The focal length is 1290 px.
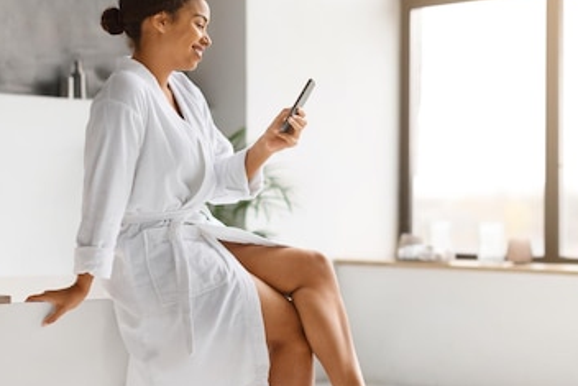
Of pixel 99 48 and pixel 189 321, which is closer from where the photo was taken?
pixel 189 321

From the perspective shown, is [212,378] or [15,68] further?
[15,68]

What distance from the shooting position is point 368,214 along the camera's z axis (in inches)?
220

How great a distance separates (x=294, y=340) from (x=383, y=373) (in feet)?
8.10

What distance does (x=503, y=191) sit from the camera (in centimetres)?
537

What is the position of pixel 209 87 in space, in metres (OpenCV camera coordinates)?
(-0.33, -0.44, 5.37)

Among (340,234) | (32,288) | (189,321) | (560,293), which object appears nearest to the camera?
(189,321)

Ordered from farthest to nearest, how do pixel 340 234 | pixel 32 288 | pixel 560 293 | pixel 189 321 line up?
1. pixel 340 234
2. pixel 560 293
3. pixel 32 288
4. pixel 189 321

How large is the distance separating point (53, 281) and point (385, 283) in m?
1.86

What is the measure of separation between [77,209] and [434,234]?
146 centimetres

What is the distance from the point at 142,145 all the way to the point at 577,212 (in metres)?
2.72

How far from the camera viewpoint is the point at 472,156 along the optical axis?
5.50 meters

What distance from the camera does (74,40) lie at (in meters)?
5.11

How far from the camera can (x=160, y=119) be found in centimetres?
288

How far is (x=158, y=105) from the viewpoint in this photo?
2894mm

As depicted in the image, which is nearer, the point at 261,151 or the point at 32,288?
the point at 261,151

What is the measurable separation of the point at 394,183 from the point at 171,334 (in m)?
3.05

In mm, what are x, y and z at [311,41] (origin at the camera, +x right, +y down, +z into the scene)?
(92, -629, 5376)

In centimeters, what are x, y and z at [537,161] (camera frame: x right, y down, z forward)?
(102, -13, 528)

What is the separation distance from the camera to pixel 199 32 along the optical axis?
2.98m

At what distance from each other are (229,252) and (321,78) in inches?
101

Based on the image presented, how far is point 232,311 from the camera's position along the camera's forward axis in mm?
2787

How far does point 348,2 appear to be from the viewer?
551cm
